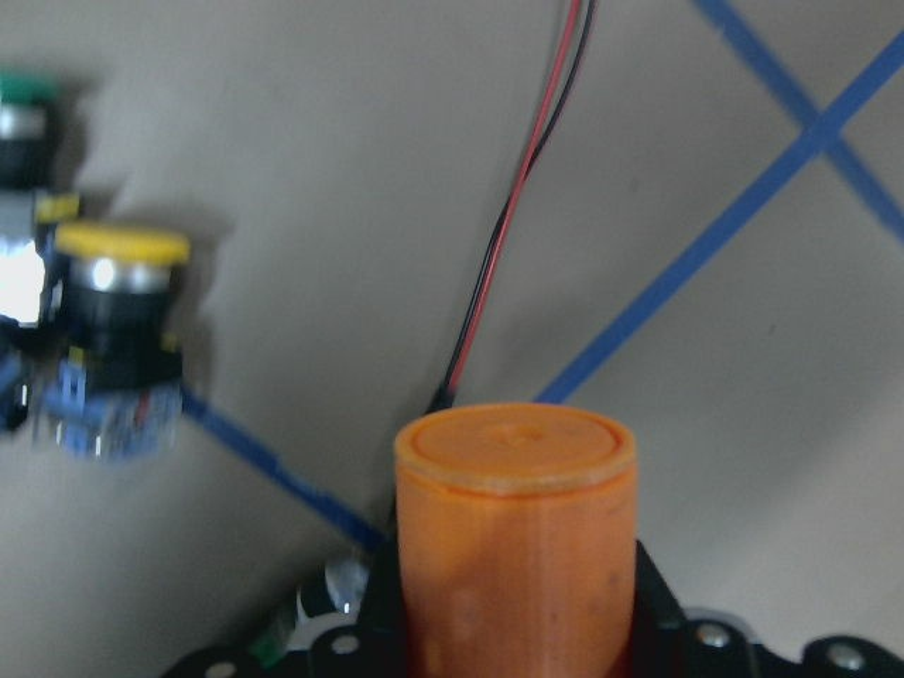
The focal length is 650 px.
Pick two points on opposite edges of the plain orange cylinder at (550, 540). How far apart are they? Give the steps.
True size ≈ 4.5 cm
Edge pixels: (400, 540), (634, 540)
Apparent size = 634 - 400 = 234 px
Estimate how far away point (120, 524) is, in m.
0.247
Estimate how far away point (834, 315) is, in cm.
26.7
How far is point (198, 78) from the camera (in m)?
0.215
